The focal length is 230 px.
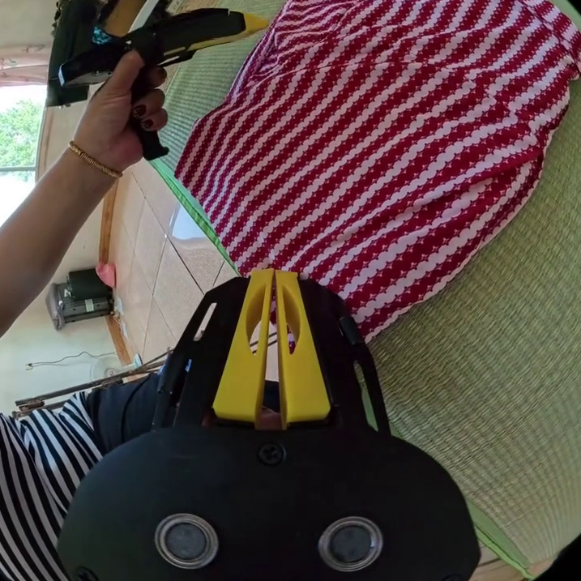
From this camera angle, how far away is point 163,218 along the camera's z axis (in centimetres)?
132.5

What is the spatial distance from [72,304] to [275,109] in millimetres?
3530

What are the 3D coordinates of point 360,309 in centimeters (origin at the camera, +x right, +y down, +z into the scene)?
(4.3, 1.1, 13.6)

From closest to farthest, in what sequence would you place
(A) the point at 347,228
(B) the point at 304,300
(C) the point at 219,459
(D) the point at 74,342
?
(C) the point at 219,459 < (B) the point at 304,300 < (A) the point at 347,228 < (D) the point at 74,342

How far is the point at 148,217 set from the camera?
146.6cm

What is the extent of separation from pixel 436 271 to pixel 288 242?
10.1cm

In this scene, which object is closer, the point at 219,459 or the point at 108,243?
the point at 219,459

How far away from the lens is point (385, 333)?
0.145 m

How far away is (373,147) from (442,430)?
190 mm

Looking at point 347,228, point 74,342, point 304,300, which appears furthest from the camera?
point 74,342

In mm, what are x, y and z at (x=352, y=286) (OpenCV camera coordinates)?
(38, -2, 137)

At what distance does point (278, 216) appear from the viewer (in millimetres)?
169

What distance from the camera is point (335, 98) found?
130 mm

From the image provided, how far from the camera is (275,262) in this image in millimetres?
175

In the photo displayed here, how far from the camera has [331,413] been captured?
0.065 m

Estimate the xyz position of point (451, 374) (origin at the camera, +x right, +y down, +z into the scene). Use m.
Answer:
(0.102, 0.053, 0.119)

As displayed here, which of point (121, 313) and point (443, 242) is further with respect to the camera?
point (121, 313)

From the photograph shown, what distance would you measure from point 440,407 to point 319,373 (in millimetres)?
113

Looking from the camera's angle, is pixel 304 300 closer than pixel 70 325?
Yes

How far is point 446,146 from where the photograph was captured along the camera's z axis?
0.099m

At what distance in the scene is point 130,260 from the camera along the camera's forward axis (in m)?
1.817

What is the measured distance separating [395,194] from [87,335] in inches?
137.63

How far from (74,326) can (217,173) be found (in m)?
3.558
